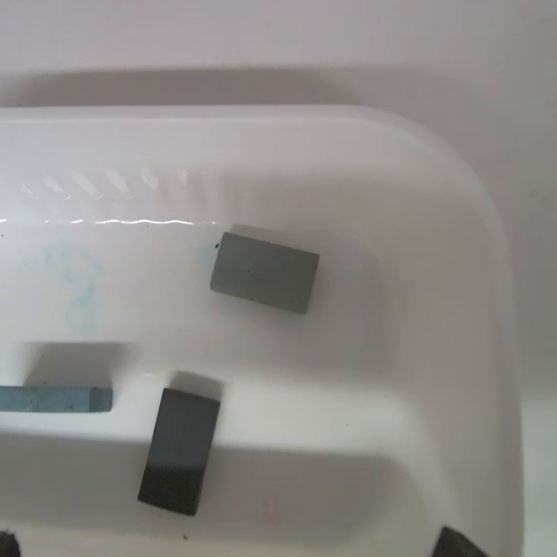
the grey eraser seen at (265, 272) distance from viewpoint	0.19 meters
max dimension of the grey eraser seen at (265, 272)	0.04 meters
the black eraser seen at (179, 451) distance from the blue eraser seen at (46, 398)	0.06 meters
